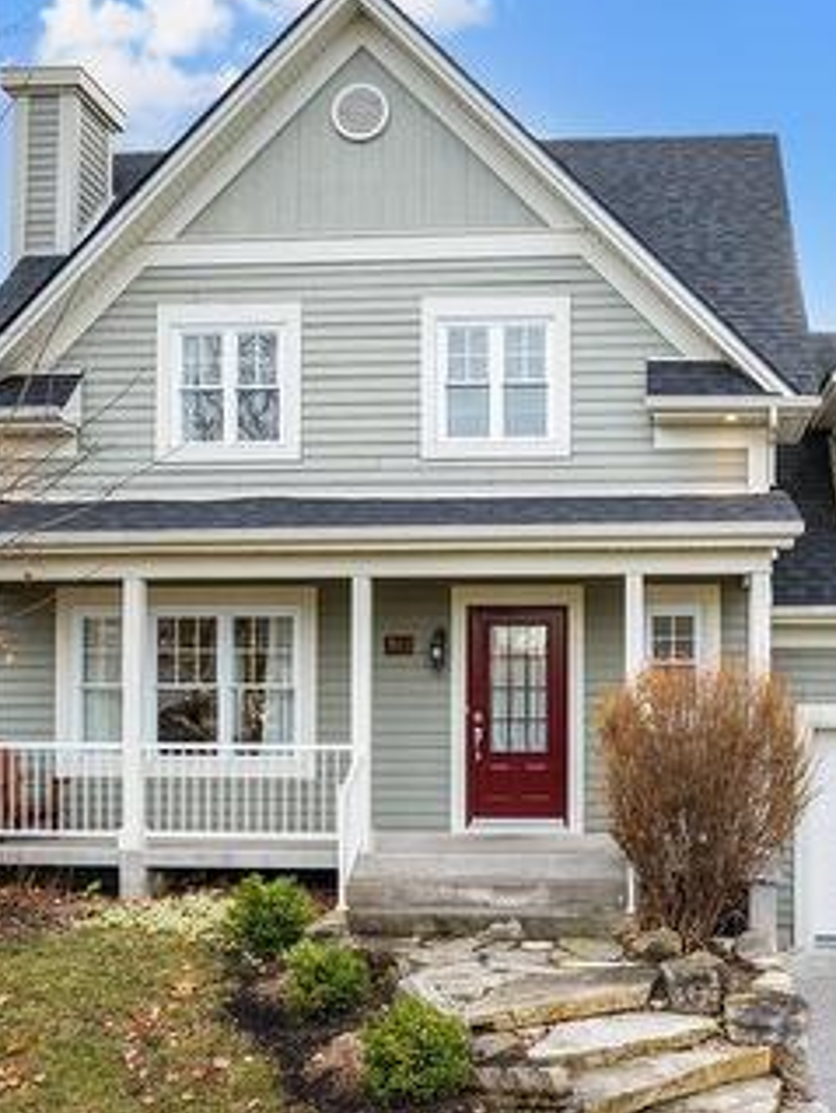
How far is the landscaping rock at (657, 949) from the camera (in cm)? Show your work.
Edges: (625, 947), (682, 942)
Physical span ≈ 40.6 cm
Span in the image = sqrt((682 - 625)^2 + (947 - 942)^2) = 57 px
Focal length ≈ 1210 px
Depth = focal length * physical span / span in the image = 1210 * 40.6 / 57 = 861.9 cm
